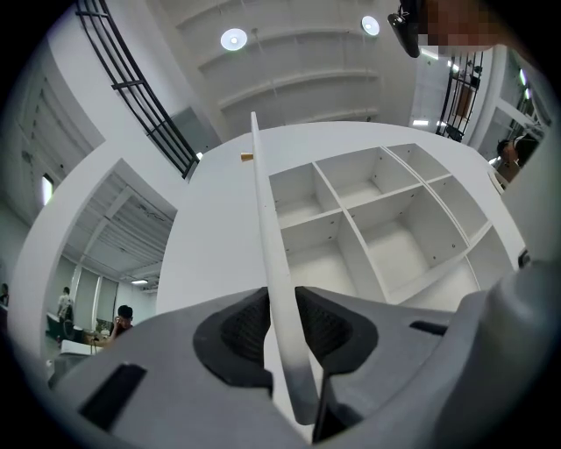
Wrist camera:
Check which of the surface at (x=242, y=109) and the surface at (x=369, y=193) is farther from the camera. The surface at (x=242, y=109)
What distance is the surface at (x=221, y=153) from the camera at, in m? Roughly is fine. 1.7 meters
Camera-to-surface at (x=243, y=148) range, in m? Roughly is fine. 1.5 meters
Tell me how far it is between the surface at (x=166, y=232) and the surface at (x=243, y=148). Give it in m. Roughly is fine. 1.7 meters
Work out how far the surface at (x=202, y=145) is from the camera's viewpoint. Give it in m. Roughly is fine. 3.3 meters
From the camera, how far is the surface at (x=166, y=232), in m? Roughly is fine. 1.7 meters
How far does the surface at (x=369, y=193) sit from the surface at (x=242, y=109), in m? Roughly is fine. 4.8 meters
